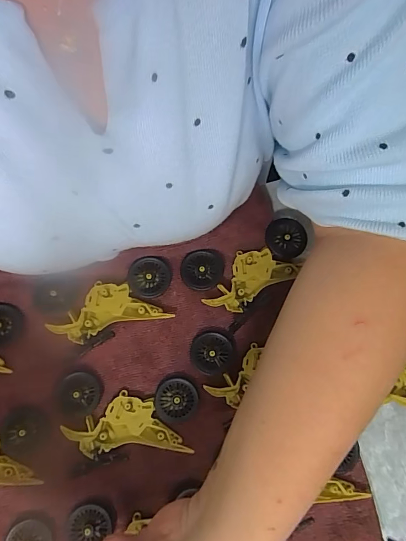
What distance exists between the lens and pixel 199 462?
1.010 feet

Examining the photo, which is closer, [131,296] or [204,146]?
[204,146]

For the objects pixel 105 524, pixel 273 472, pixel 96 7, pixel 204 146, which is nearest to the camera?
pixel 96 7

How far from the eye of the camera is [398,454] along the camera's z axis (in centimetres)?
32.2

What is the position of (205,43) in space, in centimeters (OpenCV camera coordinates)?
(0.1, -11.7, 18.9)

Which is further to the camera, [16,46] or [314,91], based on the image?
[314,91]

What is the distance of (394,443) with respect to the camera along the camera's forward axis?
0.323 metres

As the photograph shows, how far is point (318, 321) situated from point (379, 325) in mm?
32

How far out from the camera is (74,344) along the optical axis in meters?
0.322

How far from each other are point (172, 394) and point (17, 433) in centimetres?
13.3

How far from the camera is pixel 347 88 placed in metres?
0.186

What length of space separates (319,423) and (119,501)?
0.671ft

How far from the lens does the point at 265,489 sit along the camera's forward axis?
0.630 ft

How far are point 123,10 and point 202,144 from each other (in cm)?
8.4

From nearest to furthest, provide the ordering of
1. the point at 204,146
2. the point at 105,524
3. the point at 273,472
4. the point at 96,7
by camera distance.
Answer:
1. the point at 96,7
2. the point at 273,472
3. the point at 204,146
4. the point at 105,524

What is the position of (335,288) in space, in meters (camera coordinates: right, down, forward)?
(0.076, 0.011, 0.211)

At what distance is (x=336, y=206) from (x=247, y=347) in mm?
158

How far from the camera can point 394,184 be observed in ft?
0.665

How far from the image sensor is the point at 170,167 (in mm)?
241

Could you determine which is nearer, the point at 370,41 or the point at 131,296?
the point at 370,41

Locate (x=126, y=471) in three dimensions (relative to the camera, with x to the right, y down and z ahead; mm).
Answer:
(-64, 169, 310)

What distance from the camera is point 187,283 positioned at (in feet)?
1.088

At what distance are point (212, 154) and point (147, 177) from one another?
4.5 centimetres
